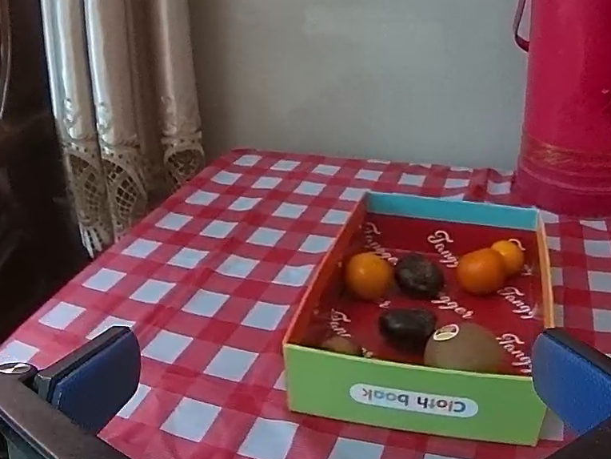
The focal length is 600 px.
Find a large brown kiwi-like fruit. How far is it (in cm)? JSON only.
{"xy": [460, 344], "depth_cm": 37.2}
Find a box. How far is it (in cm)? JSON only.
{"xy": [398, 392], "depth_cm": 34.0}
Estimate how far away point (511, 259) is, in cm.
49.6
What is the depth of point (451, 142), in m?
0.793
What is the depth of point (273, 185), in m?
0.722
